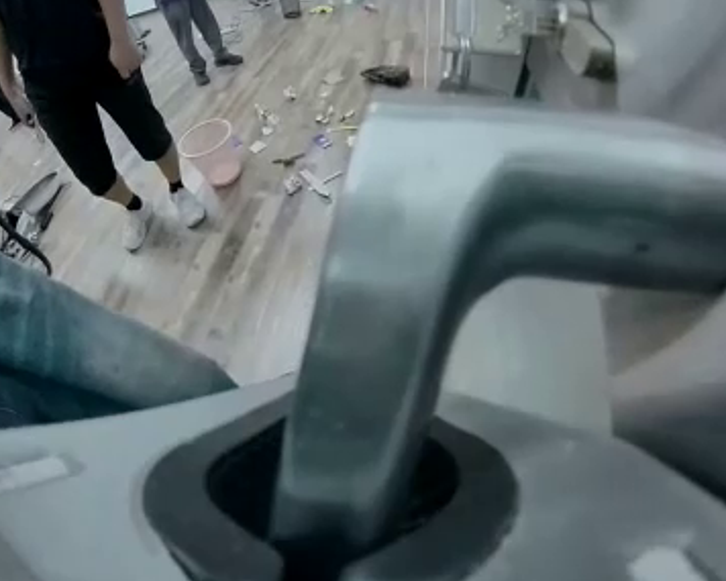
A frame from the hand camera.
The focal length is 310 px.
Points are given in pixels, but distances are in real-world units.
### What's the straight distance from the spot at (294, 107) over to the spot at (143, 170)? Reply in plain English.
The spot at (143, 170) lies at a distance from the spot at (294, 107) of about 1.03m.

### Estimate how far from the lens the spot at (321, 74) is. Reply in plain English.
In camera coordinates, the spot at (321, 74) has a depth of 1.74m.

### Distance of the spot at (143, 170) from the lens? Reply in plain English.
The picture puts the spot at (143, 170) at a depth of 1.53m.

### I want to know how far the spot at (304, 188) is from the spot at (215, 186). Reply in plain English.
In the real scene, the spot at (304, 188) and the spot at (215, 186) are separated by 0.49m, point to point.

